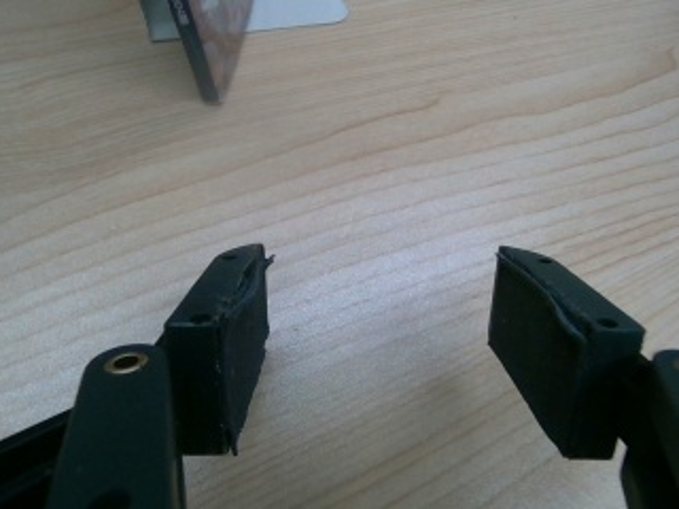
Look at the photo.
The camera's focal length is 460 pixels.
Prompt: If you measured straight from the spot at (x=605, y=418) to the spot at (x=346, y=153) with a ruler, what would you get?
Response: 10.7cm

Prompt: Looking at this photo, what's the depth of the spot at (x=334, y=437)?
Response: 10.3cm

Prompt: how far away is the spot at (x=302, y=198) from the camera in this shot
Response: 14.0cm

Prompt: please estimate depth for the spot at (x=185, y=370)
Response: 7.0cm

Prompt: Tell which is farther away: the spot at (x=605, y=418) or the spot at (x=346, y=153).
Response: the spot at (x=346, y=153)

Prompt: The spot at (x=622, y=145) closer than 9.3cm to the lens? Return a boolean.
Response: false

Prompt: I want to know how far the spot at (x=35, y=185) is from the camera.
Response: 13.0cm

